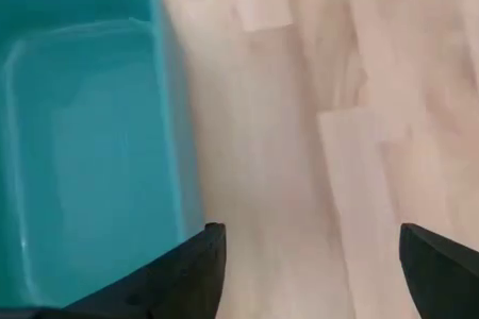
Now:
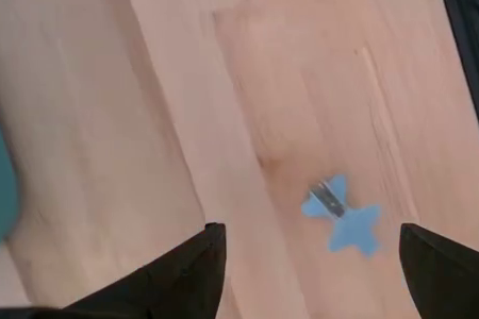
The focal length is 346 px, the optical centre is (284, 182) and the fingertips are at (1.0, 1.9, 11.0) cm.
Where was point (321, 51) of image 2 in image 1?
[463, 183]
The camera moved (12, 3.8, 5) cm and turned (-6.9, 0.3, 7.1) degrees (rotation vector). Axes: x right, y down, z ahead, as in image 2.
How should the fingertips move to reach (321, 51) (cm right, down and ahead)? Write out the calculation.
In image 1: (463, 183)
Lens distortion: small
Without the rotation = (463, 183) rotated by (6.9, -0.3, -7.1) degrees = (459, 119)
Parallax in x = 459 - 321 = 138 px
Pixels from centre = 459 - 284 = 175 px
Depth = (focal length * move right - pixels from centre * move ahead) / parallax = (346 * 12 - 175 * 5) / 138 = (4152 - 875) / 138 = 3277 / 138 = 23.7 cm
Right of the camera = (x - centre x) * depth / focal length = (321 - 284) * 23.7 / 346 = 2.5 cm
Down from the camera = (y - centre y) * depth / focal length = (51 - 182) * 23.7 / 346 = -9.0 cm
Offset = (right, down, depth) - fingertips = (2.5, -9.0, 23.7) - (1.0, 1.9, 11.0) = (1.5, -10.9, 12.7) cm
If I closed now, would that point be between the fingertips? no
